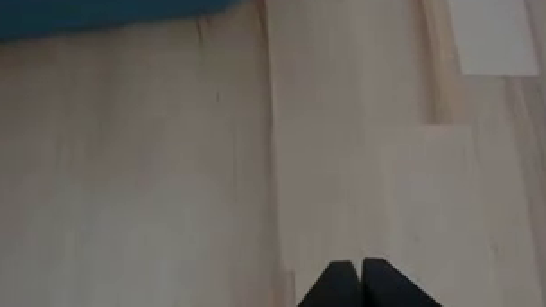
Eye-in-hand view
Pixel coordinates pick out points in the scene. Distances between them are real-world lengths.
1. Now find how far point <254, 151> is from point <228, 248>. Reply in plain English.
distance from point <228, 248> to point <254, 151> is roughly 44 millimeters
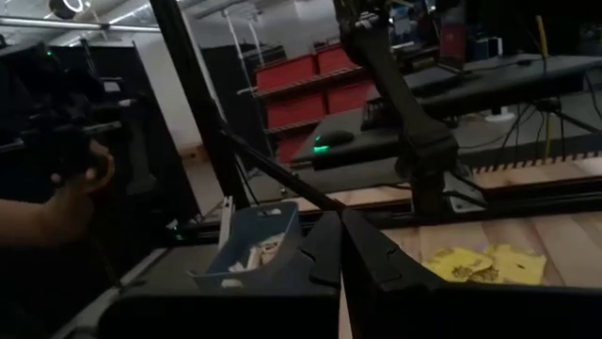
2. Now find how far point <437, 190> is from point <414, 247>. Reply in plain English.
distance from point <414, 247> to point <437, 190> is roughly 102 millimeters
